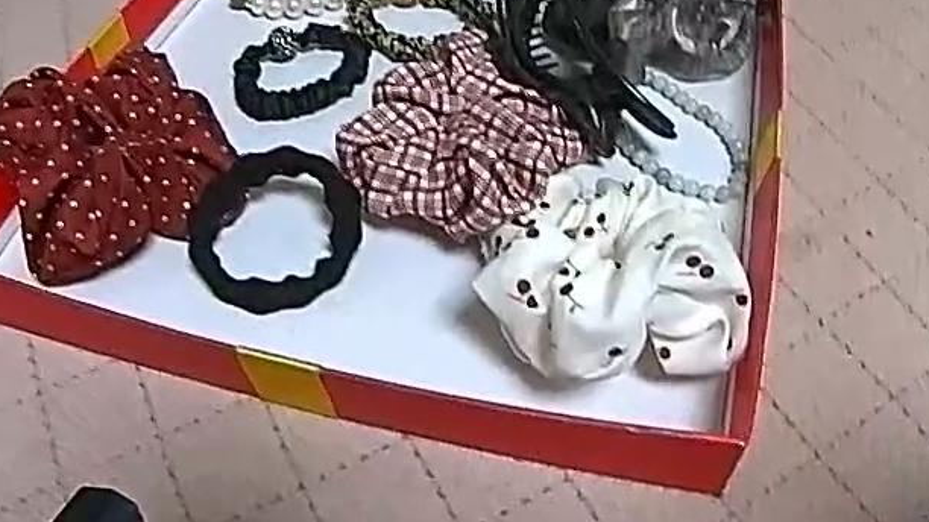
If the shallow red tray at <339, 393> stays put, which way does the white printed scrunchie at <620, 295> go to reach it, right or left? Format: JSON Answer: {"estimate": "left"}
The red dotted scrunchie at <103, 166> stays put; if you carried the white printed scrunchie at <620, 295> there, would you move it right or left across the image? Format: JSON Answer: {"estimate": "left"}
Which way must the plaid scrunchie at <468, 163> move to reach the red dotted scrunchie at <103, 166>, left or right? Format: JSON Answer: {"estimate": "left"}
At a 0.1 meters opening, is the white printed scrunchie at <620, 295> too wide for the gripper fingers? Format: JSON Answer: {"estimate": false}
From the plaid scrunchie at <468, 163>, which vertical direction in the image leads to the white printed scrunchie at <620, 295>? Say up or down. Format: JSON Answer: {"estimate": "down"}
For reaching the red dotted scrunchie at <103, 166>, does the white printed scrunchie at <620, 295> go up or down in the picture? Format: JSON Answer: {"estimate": "up"}
